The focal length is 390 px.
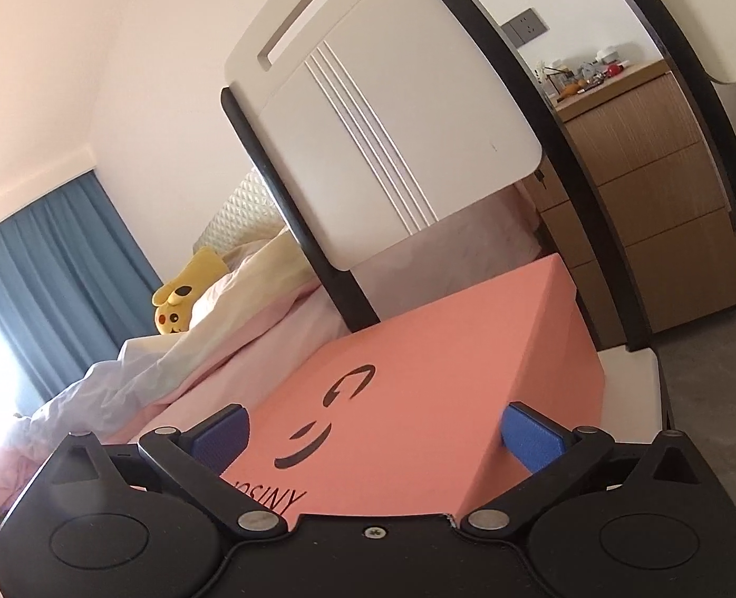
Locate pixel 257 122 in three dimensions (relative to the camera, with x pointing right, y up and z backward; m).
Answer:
(-0.140, 0.223, -0.447)

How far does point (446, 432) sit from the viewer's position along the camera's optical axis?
0.499ft

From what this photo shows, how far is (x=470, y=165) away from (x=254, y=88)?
29.0 cm

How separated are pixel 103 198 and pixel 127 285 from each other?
2.560 ft

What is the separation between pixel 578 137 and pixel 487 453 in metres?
0.70

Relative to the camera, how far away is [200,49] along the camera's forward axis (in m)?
1.44

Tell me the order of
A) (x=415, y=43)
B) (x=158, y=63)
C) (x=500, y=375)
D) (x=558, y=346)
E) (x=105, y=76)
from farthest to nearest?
(x=105, y=76)
(x=158, y=63)
(x=415, y=43)
(x=558, y=346)
(x=500, y=375)

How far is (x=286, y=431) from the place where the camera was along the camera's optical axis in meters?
0.28

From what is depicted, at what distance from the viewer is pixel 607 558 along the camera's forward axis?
40 millimetres

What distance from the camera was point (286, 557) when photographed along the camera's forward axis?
0.154ft

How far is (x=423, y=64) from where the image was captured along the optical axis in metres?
0.30

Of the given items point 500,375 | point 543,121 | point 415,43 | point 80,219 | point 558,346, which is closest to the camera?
point 500,375

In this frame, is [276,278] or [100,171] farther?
[100,171]

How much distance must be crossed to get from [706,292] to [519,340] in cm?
78.2

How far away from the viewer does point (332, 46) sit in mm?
339

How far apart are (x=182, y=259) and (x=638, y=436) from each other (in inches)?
105.43

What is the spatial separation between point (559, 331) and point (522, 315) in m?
0.03

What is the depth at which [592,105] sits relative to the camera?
569 millimetres

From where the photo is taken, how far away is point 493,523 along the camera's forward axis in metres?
0.05

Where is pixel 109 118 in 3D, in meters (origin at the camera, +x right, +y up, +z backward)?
(-1.805, 1.271, -2.092)

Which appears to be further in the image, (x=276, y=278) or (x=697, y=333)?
(x=697, y=333)

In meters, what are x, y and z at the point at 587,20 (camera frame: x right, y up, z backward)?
(0.597, 0.778, -0.753)

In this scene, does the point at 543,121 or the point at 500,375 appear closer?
the point at 500,375
